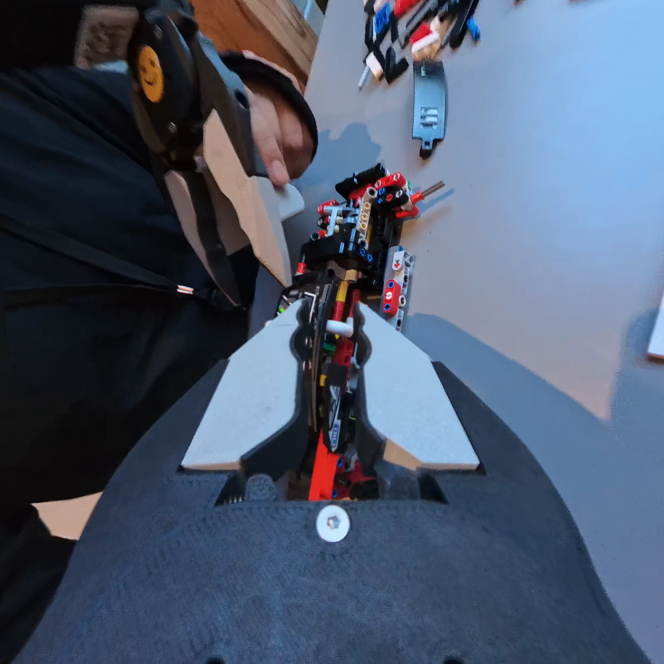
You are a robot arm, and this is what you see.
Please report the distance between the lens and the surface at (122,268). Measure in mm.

Roughly 279 mm.

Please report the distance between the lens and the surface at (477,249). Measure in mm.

Roughly 176 mm.

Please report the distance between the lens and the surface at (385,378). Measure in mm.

Roughly 87 mm.

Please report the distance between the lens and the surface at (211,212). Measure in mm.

Roughly 205 mm.

